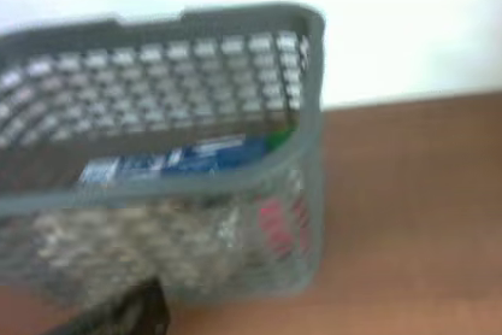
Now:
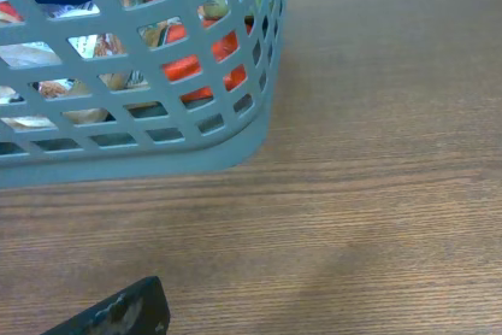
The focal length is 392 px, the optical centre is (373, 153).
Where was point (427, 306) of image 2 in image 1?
out of view
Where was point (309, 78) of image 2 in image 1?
[338, 224]
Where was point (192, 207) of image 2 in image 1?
[280, 320]
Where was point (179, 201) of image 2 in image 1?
[272, 316]
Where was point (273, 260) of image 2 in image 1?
out of view
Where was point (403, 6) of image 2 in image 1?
[394, 161]
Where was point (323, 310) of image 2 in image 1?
out of view
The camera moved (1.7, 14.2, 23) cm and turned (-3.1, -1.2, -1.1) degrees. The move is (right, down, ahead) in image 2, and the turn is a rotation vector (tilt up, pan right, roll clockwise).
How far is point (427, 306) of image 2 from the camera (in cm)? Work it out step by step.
In image 1: out of view, so can't triangulate
Estimated depth ≈ 21.6 cm
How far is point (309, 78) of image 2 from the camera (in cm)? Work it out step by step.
In image 1: (338, 224)
Lens distortion: small
With the camera's turn undone = (338, 224) rotated by (3.1, 1.2, 1.1) degrees = (345, 202)
Shift in y = 202 - 78 = 124 px
Pixels from centre = 202 - 153 = 49 px
Depth = (focal length × move down - pixels from centre × move ahead) / shift = (392 × 14.2 - 49 × 23) / 124 = (5566.4 - 1127) / 124 = 4439.4 / 124 = 35.8 cm
